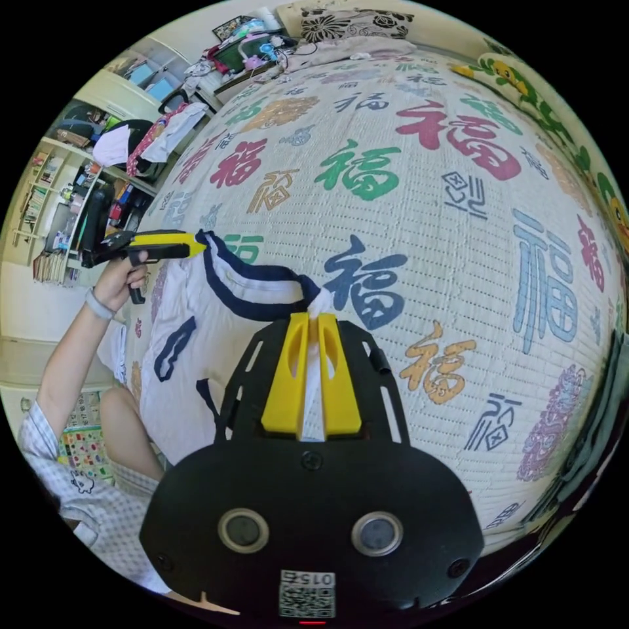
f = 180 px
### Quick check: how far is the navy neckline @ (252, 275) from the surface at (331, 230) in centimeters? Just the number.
9

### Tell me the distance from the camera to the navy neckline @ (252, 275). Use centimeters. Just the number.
17

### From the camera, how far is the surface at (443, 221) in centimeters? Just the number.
12

